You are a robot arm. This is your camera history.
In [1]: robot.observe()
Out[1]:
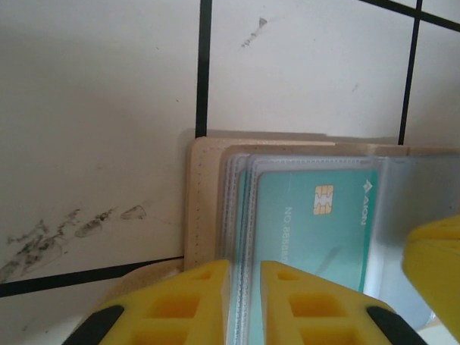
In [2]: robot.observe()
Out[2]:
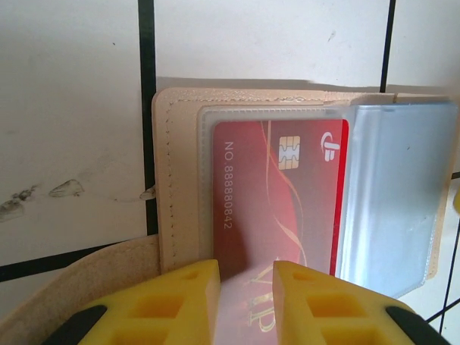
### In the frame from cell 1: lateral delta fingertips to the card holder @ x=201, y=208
left: 15 mm

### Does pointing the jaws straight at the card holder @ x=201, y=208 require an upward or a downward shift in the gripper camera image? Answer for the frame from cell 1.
up

